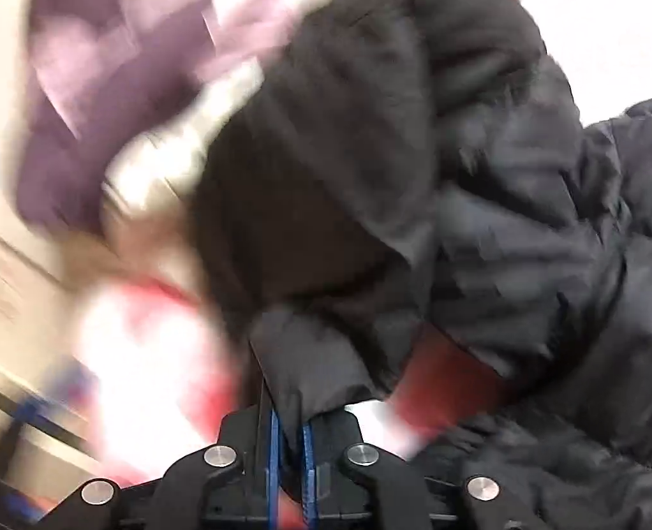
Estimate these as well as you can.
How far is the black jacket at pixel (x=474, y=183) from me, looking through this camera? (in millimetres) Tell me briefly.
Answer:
Depth: 159 mm.
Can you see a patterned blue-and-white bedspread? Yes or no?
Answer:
No
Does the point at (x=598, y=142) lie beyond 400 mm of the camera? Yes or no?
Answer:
No
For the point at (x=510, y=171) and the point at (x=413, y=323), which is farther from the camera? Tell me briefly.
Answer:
The point at (x=510, y=171) is further.
